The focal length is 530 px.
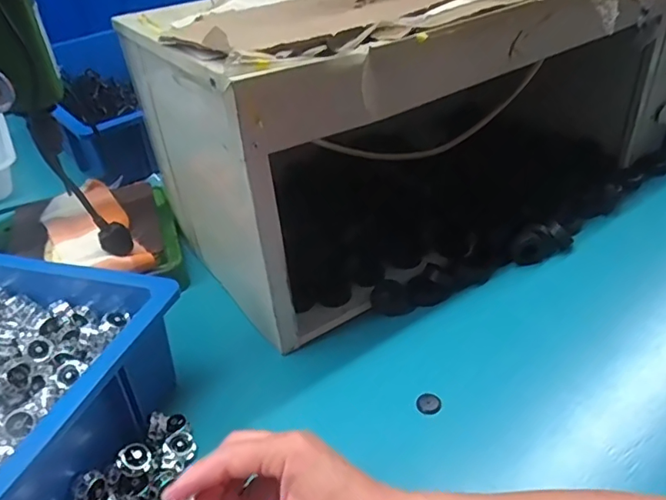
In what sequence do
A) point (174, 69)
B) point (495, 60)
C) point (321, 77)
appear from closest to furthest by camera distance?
point (321, 77) < point (174, 69) < point (495, 60)

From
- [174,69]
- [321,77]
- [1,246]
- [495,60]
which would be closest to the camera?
[321,77]

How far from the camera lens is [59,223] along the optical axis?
64.6cm

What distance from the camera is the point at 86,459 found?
40.9 cm

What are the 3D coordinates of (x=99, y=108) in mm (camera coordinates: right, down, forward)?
(-466, -281, 1058)

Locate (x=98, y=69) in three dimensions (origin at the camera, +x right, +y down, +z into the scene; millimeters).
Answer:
(-492, -378, 1112)

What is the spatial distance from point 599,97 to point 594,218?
193mm

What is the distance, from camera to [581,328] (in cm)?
53.2

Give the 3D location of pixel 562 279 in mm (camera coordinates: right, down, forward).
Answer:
(257, 33, 595)

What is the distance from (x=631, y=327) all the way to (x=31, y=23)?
0.670 m

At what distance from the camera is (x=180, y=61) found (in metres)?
0.451

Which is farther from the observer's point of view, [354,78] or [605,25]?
[605,25]

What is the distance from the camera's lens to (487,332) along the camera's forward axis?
1.744 ft

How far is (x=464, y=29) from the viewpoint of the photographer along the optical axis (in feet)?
1.604

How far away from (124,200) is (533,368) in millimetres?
568

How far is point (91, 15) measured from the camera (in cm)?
59.3

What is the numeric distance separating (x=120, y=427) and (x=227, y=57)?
0.302 meters

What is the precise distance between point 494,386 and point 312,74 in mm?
323

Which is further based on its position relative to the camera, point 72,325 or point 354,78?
point 72,325

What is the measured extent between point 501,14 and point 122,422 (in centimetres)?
49.7

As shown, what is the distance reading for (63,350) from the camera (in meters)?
0.475

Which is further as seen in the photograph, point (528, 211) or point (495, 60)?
point (528, 211)

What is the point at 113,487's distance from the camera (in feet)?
1.340
